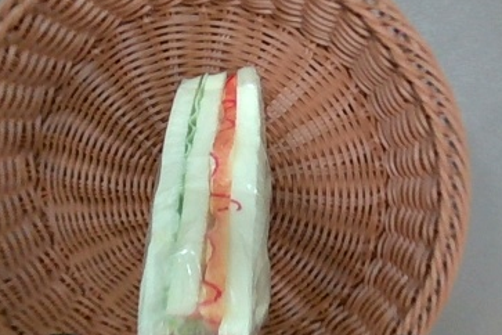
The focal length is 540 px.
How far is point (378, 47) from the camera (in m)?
0.275
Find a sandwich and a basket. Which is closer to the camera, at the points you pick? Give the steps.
Sandwich: pixel (208, 222), depth ≈ 24.3 cm
Basket: pixel (28, 97), depth ≈ 31.4 cm
Compare the depths: 24.3 < 31.4
Closer: sandwich
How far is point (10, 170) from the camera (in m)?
0.322
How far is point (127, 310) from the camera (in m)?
0.347
